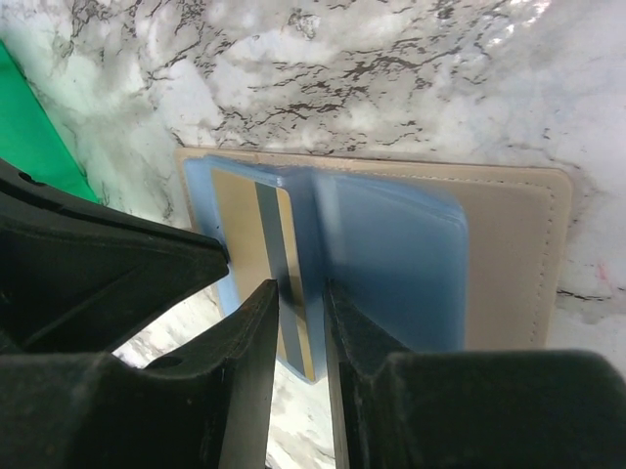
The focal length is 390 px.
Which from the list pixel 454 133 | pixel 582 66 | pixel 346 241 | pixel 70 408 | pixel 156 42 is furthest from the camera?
pixel 156 42

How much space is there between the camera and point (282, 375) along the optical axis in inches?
8.35

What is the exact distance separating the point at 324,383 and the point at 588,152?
0.150 m

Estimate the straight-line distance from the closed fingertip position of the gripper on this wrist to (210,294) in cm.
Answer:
9.4

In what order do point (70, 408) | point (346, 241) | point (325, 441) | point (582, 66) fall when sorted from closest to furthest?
point (70, 408)
point (582, 66)
point (346, 241)
point (325, 441)

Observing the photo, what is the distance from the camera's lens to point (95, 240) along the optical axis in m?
0.138

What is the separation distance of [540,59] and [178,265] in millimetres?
143

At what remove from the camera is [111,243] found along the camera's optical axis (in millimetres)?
143

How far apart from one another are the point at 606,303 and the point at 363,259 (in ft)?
0.214

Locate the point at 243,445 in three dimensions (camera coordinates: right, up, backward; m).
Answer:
(-0.015, -0.043, -0.079)

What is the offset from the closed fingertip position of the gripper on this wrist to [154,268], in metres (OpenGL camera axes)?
(-0.060, 0.007, -0.008)

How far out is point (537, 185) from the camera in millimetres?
91

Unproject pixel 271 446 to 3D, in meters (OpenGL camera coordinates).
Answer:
(-0.031, -0.146, -0.265)

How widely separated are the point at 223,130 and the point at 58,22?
13.3 centimetres

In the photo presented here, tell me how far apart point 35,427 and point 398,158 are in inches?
4.03

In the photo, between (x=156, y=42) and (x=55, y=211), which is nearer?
(x=55, y=211)

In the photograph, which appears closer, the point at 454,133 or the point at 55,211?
the point at 454,133

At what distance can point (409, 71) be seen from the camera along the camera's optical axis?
100 mm

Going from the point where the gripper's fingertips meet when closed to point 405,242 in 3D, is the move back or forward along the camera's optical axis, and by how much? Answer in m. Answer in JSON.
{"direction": "back", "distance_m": 0.040}

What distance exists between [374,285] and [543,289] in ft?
0.157

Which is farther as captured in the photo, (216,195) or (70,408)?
(216,195)

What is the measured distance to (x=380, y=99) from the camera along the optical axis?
10.9cm

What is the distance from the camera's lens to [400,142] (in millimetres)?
110

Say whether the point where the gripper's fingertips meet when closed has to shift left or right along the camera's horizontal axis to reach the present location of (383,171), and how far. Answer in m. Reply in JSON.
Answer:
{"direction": "right", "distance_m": 0.026}

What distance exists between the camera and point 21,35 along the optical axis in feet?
0.783

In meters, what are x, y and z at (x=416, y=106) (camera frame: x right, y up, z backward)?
(0.027, 0.035, -0.103)

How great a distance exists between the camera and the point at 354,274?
0.130m
